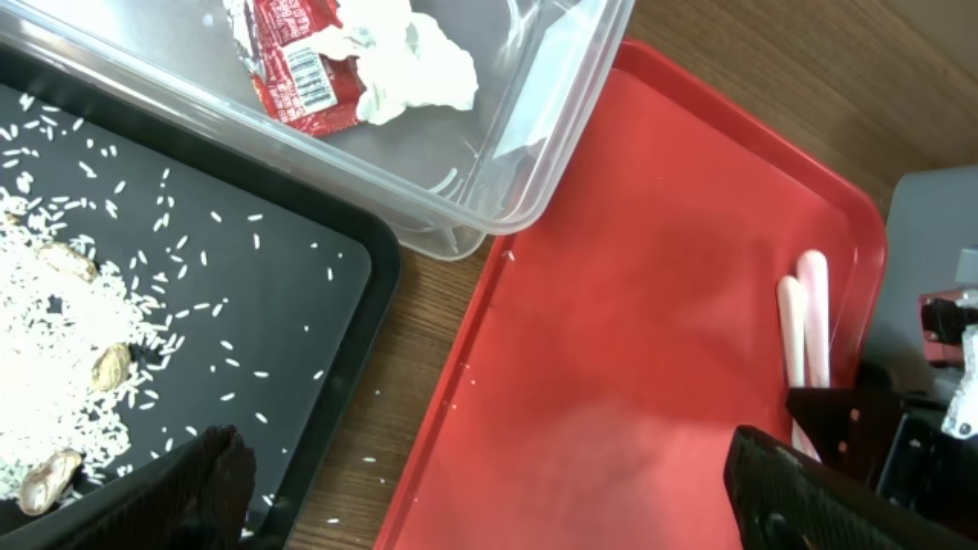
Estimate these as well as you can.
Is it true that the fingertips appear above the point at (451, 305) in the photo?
no

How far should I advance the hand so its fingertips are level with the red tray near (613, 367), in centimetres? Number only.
18.8

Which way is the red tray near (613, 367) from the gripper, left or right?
right

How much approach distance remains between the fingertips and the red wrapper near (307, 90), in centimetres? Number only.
18.8

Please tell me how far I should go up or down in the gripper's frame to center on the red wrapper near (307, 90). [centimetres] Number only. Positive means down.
-4.7

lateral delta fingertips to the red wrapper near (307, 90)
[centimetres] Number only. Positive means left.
9.0

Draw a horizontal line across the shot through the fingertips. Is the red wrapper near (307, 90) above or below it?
above

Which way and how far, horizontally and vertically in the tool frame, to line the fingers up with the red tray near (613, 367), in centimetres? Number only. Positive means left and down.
-7.9, 11.9

